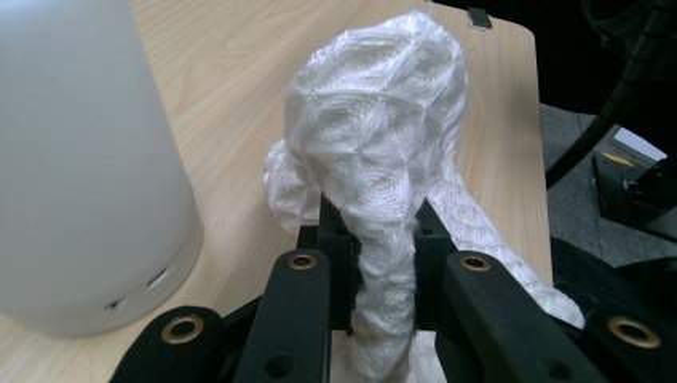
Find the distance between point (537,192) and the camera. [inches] 9 in
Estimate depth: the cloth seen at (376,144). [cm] 8 cm
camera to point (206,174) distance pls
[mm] 199 mm
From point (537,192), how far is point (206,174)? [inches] 8 in
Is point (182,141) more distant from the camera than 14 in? No
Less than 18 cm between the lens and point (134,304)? Yes
